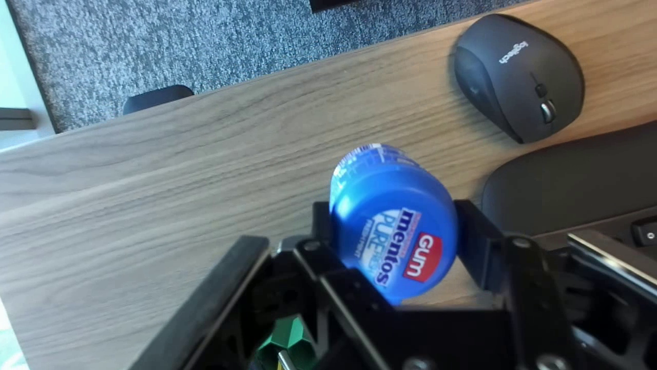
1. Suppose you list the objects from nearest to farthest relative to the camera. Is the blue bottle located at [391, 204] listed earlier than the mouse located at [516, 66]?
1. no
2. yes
2.
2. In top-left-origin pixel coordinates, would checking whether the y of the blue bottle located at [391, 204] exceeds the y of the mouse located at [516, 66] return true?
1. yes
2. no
1.
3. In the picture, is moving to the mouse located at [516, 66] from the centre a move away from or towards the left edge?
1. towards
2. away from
2.
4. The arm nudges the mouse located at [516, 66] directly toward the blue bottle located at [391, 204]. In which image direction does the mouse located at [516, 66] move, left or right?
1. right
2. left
2.
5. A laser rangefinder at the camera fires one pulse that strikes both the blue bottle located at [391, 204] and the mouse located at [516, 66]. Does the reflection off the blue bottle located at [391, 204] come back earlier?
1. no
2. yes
2.
